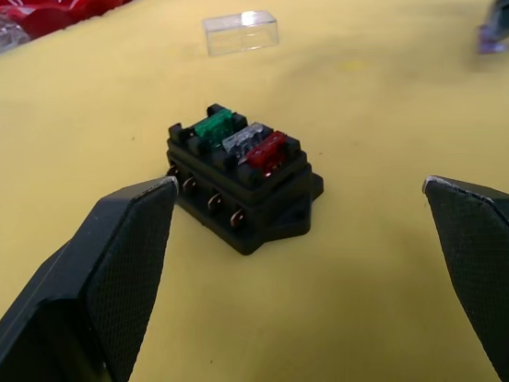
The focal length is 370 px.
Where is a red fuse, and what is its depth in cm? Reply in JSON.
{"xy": [267, 156], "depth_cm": 14.6}
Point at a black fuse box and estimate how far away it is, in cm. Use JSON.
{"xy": [249, 183], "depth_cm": 14.1}
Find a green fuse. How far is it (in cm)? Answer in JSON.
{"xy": [216, 127], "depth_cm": 16.3}
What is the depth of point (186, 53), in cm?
33.9
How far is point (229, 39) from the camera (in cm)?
34.6
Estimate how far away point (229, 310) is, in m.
0.125
